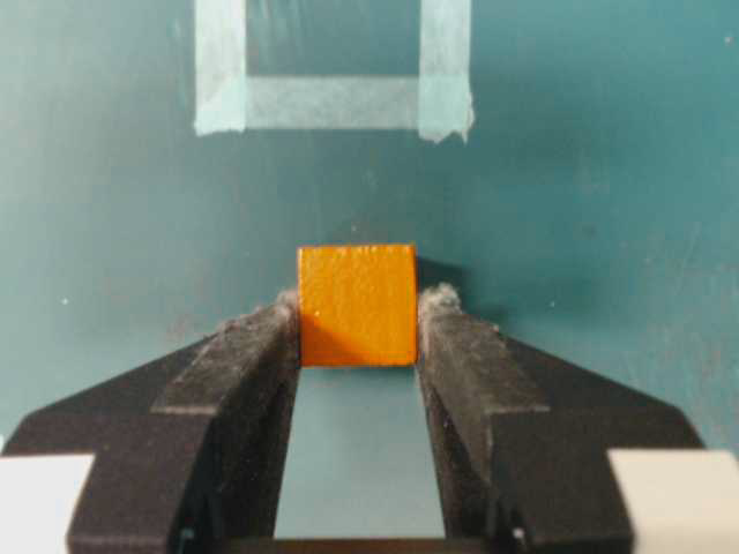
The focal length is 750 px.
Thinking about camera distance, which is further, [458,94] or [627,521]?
[458,94]

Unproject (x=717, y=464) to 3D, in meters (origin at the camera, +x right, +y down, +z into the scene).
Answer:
(0.038, 0.019, 0.082)

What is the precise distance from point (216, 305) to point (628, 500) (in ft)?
0.399

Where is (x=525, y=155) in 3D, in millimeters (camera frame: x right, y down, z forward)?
(39, -32, 180)

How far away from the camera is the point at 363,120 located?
178 millimetres

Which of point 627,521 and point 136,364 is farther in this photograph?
point 136,364

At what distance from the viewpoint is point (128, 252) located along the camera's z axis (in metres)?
0.179

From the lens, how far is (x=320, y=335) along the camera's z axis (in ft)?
0.520

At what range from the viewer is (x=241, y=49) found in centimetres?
17.6

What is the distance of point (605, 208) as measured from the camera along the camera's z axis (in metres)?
0.181

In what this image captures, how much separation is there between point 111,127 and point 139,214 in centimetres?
2.1

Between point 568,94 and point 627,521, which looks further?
point 568,94

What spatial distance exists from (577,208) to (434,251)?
3.6 cm

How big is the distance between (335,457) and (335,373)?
21mm

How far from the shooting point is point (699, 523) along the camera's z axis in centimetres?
7.5

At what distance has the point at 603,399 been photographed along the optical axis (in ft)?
0.313

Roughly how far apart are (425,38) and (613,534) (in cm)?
13.4

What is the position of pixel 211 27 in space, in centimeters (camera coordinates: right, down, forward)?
(-3.6, -6.1, 17.6)

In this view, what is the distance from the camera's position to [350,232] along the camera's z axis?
180 millimetres

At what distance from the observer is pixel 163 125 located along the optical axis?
0.580 feet
